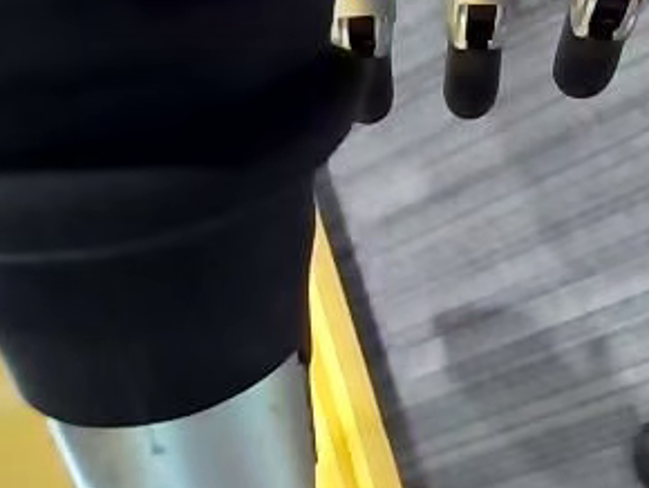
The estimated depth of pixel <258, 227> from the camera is 0.06 m.
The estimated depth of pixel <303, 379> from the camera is 0.08 m.
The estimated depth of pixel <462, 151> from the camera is 0.68 m.
